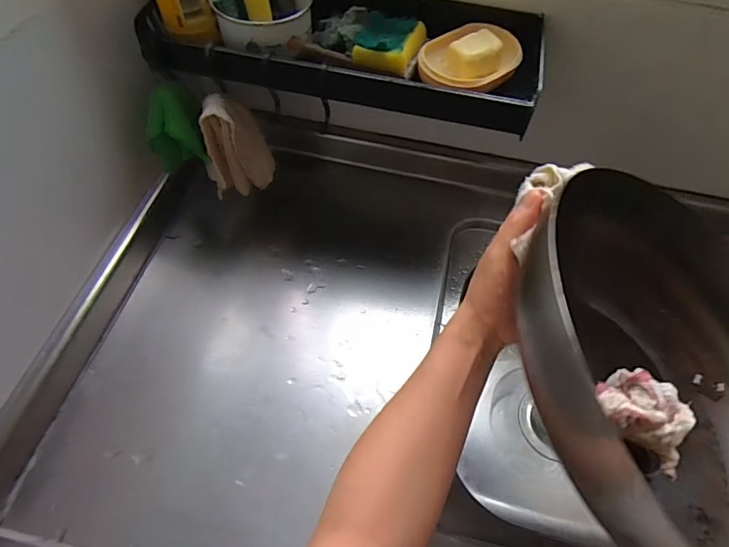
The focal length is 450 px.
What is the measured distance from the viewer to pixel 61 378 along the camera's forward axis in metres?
0.509

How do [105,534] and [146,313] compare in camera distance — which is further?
[146,313]

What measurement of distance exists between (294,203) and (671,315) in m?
0.526

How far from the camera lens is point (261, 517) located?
454 mm

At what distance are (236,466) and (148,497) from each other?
9.0cm

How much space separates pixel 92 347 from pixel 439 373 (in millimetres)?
420

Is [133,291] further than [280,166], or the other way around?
[280,166]

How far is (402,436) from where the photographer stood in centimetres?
35.5

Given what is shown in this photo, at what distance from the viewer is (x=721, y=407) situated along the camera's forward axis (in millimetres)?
402

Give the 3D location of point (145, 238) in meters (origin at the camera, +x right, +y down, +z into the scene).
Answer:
(-0.286, -0.046, 0.600)

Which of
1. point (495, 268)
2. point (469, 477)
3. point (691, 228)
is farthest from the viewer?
point (469, 477)

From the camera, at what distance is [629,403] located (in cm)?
31.2

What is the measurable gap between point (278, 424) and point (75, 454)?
21.7cm

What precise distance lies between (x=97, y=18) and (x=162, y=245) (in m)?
0.270

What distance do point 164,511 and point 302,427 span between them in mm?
153

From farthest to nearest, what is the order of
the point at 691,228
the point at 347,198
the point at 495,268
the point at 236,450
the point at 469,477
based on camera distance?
the point at 347,198
the point at 469,477
the point at 236,450
the point at 691,228
the point at 495,268

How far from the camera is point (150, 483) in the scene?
1.561ft

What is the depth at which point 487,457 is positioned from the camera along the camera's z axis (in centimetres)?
66.0

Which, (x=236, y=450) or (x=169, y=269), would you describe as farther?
(x=169, y=269)

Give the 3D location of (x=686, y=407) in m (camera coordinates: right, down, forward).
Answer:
(0.240, 0.099, 0.332)

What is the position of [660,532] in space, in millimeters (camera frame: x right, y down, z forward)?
(130, 113, 197)

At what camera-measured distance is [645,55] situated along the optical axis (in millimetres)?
668

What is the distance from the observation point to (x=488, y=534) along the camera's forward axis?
0.450m
